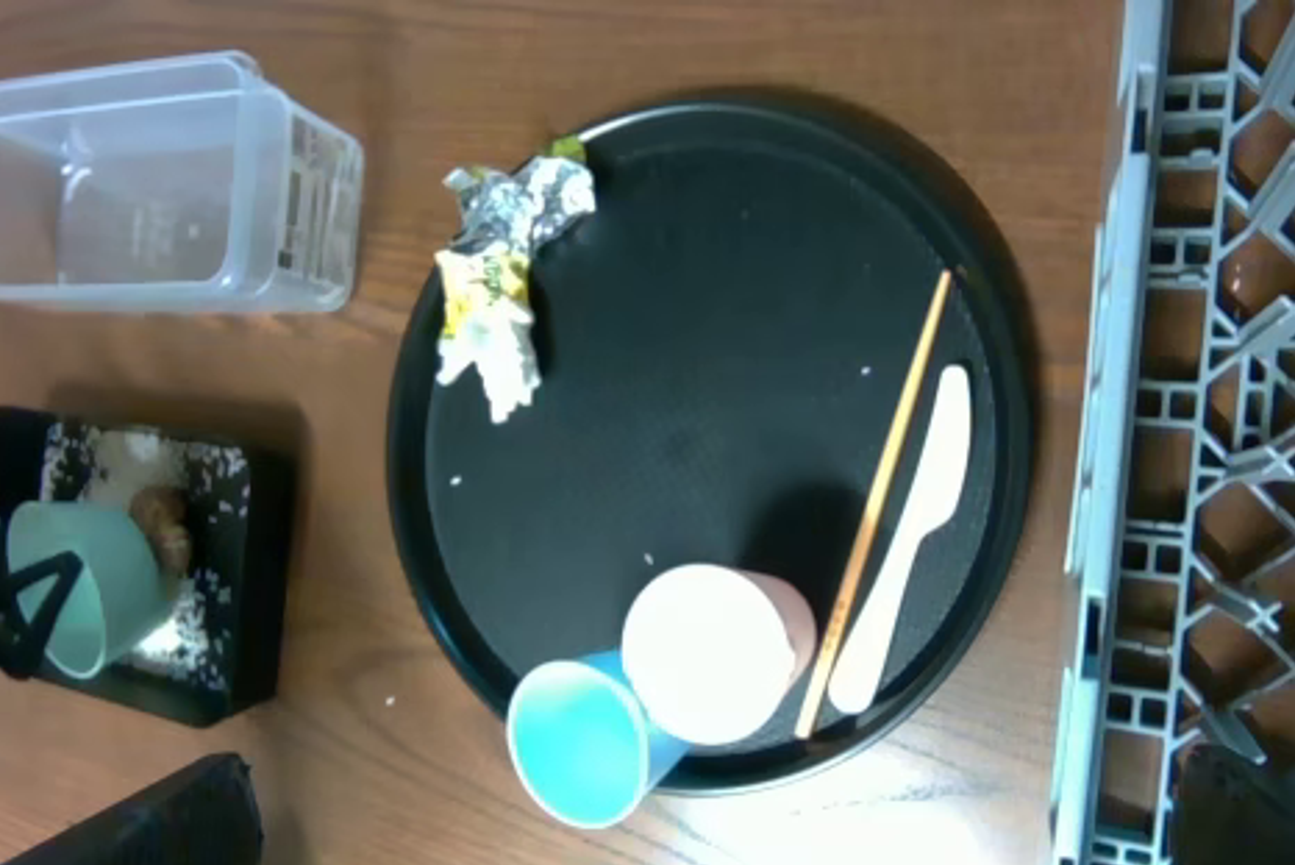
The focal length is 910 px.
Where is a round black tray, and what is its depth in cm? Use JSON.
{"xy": [732, 293], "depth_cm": 47.7}
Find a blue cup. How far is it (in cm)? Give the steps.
Position in the image: (596, 755)
Opposite edges: (534, 672), (635, 805)
Size in pixels = sqrt((635 - 534)^2 + (805 - 672)^2) = 167 px
True size ≈ 7.5 cm
Depth = focal length * true size / size in pixels = 910 * 7.5 / 167 = 40.9 cm
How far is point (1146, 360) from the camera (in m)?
0.401
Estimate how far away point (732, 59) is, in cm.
48.2
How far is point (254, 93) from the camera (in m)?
0.475
